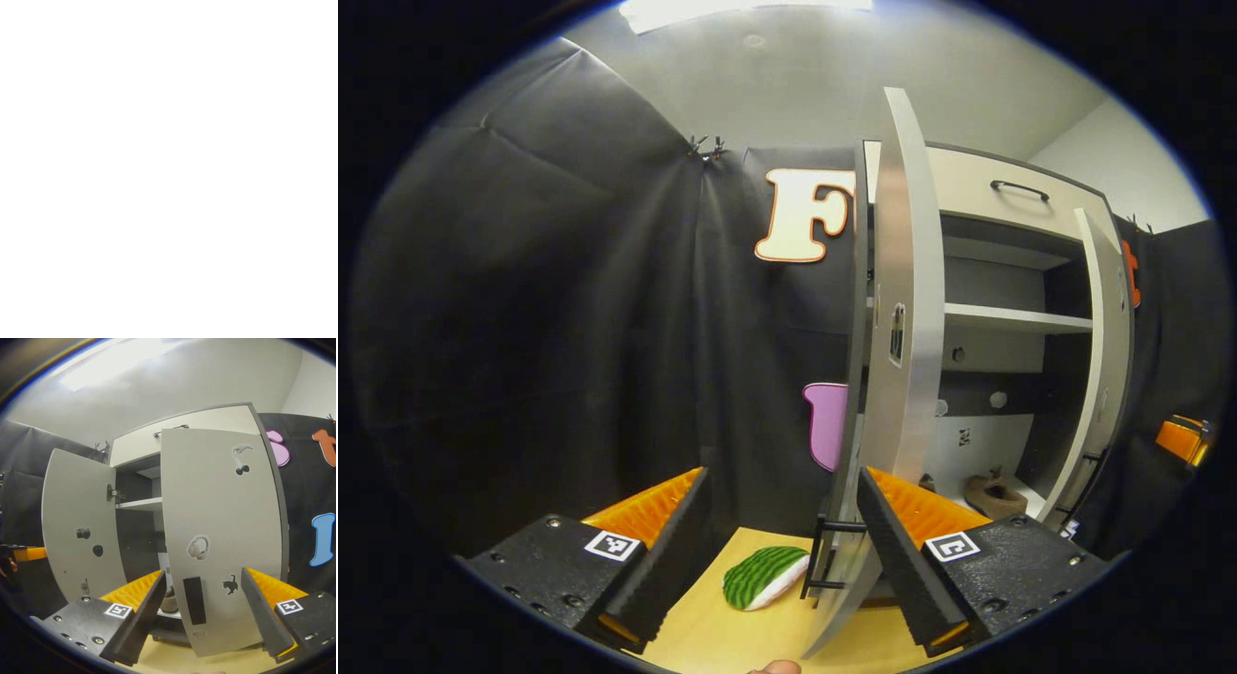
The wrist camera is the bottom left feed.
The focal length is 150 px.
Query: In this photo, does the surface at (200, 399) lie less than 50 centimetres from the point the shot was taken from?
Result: Nope.
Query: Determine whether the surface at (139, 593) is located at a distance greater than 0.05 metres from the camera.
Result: Yep.
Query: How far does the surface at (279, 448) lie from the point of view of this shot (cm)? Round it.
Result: 50 centimetres.
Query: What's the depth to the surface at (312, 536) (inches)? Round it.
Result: 17 inches.
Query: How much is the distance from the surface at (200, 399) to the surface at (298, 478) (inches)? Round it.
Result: 60 inches.
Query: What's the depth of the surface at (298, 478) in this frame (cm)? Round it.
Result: 46 centimetres.
